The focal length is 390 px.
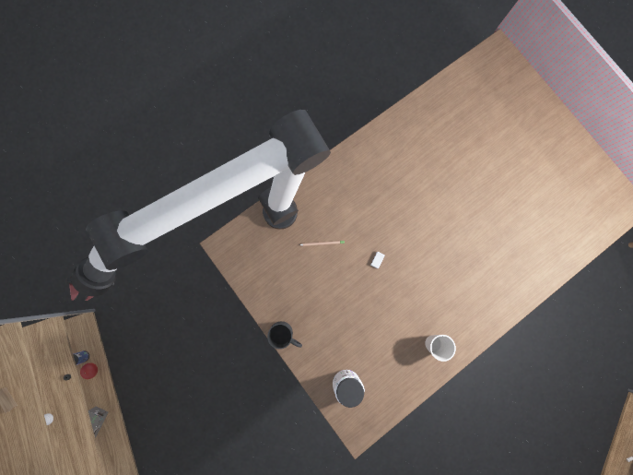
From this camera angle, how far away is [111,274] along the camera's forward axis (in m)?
0.847

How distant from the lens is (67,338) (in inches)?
64.98

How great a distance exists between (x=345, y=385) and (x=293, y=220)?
0.504m

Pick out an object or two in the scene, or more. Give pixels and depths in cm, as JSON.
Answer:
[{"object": "mug", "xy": [281, 336], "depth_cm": 122.2}, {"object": "cup", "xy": [440, 347], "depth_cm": 123.5}, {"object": "jar", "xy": [348, 388], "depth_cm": 111.0}]

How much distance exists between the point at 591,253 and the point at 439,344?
1.953 feet

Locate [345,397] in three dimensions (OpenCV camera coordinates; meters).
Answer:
(0.082, 0.443, 1.108)

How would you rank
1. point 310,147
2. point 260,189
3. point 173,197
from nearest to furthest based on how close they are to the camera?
point 310,147 → point 173,197 → point 260,189

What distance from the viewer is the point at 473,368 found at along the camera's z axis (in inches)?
77.14

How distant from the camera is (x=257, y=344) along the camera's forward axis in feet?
6.337

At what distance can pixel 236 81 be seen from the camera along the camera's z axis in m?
2.084

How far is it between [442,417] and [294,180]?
1.604 m

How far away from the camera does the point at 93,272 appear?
2.688 ft

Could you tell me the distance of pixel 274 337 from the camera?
48.08 inches

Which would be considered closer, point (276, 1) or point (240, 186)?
point (240, 186)

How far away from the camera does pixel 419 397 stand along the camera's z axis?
1222 millimetres

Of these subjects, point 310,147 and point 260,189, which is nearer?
point 310,147

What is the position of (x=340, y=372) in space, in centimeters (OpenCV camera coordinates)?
(7.3, 40.6, 120.2)

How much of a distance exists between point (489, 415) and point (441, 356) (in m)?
1.022
